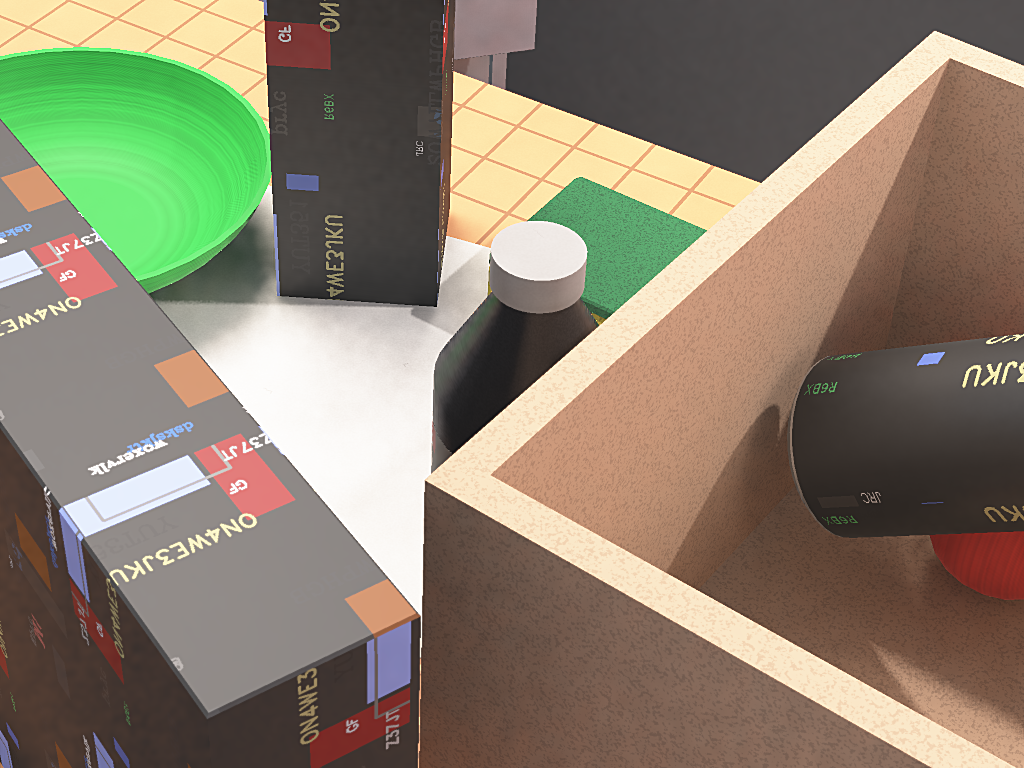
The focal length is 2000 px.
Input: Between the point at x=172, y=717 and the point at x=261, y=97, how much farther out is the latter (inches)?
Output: 20.5
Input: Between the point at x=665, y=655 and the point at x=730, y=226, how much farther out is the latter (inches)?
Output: 4.5
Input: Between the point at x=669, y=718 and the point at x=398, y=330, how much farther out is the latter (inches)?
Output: 12.5
